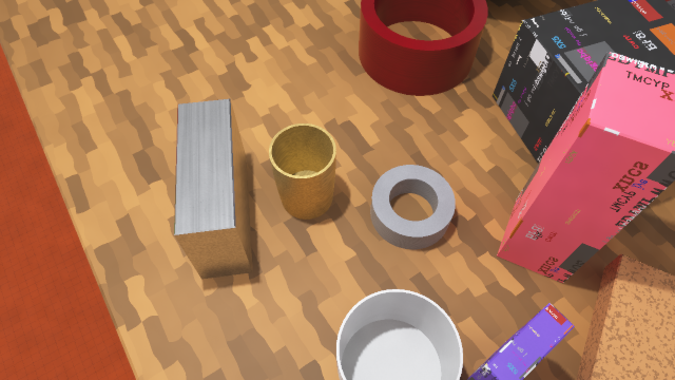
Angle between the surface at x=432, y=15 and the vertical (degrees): 0°
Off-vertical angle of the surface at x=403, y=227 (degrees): 89°
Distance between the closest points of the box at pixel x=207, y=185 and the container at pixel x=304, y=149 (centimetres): 2.0 centimetres
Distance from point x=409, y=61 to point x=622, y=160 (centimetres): 18.7 centimetres
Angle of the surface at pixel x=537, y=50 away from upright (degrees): 1°
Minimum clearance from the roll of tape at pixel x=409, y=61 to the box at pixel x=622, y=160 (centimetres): 10.7 centimetres
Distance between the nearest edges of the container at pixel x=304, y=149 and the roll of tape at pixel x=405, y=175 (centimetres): 2.6 centimetres
